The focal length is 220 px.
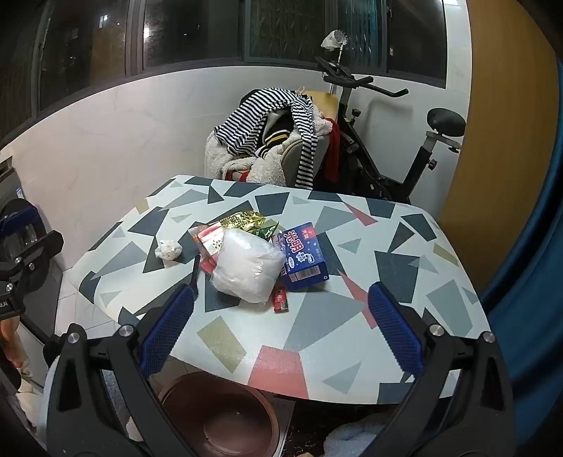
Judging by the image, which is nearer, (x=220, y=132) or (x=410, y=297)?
(x=410, y=297)

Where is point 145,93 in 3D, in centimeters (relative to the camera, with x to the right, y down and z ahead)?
(-72.8, -70.7, 83.0)

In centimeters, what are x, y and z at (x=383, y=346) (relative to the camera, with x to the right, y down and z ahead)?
(15.8, 18.9, 27.1)

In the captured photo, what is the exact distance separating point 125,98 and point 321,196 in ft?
3.681

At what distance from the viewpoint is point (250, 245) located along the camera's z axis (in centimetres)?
33.8

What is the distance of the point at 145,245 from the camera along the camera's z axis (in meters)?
0.460

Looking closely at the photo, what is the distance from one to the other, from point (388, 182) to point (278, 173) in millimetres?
614

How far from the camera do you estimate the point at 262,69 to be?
1.108 meters

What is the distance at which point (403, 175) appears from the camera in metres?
1.196

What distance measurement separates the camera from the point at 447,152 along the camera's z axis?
0.882 metres

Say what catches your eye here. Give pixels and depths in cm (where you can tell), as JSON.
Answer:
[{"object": "small red packet", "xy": [282, 299], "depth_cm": 34.7}, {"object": "brown basin", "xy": [218, 415]}, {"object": "blue carton", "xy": [304, 258], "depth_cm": 36.3}, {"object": "patterned table", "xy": [317, 352], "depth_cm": 27.6}, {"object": "clear plastic bag", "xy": [248, 269]}, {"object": "crumpled paper ball", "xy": [168, 249], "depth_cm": 40.2}]

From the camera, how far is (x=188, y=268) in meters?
0.412

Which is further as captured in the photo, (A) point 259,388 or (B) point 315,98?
(B) point 315,98

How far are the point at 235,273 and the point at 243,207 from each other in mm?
317

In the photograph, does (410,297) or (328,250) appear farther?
(328,250)

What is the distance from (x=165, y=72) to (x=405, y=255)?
1354mm

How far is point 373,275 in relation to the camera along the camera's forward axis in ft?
1.302

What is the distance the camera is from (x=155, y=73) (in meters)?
0.828
